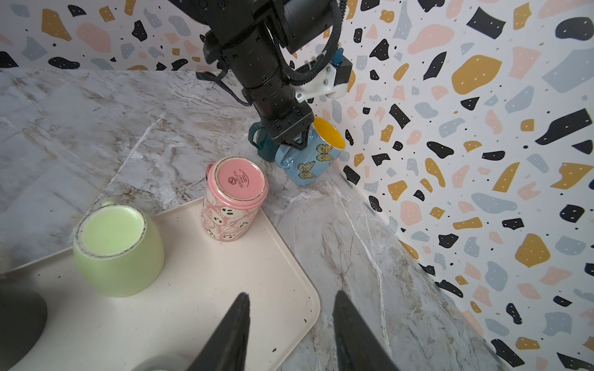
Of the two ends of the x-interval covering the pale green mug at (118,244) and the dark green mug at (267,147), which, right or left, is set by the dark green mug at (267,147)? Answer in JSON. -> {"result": "right"}
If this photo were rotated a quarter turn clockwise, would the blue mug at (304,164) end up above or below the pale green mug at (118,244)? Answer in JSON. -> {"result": "below"}
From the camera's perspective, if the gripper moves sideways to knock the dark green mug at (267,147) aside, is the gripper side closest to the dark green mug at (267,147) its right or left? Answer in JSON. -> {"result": "left"}
